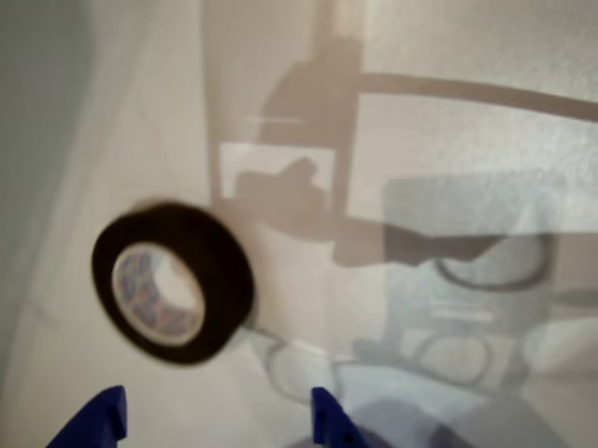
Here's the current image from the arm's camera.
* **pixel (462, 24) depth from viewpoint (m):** 0.081
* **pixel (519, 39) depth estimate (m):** 0.078
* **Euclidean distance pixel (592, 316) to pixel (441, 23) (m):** 0.096
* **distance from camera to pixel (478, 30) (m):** 0.080
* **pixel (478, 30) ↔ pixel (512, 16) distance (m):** 0.008
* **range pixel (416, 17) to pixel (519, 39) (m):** 0.025
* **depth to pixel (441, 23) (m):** 0.083
